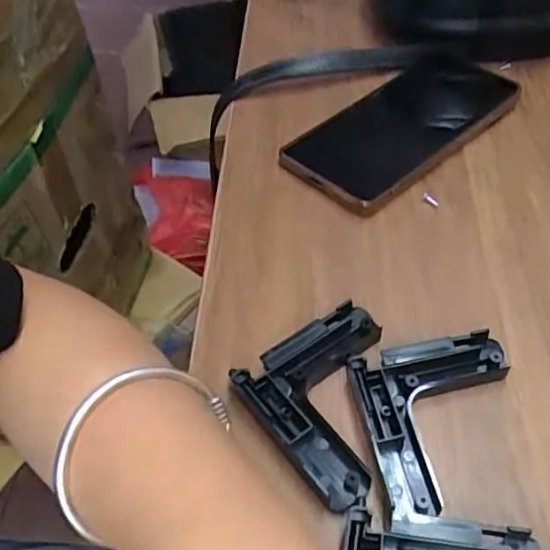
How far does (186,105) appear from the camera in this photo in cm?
114.5

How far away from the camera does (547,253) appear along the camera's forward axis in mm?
318

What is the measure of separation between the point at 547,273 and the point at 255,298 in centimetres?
16.0

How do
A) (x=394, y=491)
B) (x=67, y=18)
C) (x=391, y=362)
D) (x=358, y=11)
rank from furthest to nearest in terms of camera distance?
(x=67, y=18)
(x=358, y=11)
(x=391, y=362)
(x=394, y=491)

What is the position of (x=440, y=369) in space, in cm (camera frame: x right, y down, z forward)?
(7.7, 4.4, 26.0)

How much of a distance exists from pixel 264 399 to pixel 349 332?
0.053 meters

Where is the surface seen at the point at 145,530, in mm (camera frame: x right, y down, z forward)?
(-37, 75, 175)

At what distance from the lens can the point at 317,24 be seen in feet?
1.647

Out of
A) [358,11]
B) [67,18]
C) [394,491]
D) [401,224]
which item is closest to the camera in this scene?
[394,491]

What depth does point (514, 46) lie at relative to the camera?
412 mm

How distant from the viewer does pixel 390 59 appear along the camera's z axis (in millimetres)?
411

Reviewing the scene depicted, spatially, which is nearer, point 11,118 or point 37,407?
point 37,407

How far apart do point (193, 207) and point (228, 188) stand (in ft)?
2.659

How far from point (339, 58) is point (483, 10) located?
0.101 meters

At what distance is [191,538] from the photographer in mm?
162

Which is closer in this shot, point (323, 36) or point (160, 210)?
point (323, 36)

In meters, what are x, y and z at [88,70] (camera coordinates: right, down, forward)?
(-0.186, -0.208, 0.652)

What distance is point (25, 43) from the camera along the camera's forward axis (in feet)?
1.707

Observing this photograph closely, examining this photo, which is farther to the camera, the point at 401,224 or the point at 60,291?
the point at 401,224

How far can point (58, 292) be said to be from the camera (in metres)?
0.272

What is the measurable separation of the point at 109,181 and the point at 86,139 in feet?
0.169

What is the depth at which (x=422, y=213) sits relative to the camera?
1.111ft

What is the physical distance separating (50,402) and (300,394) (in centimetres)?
10.0
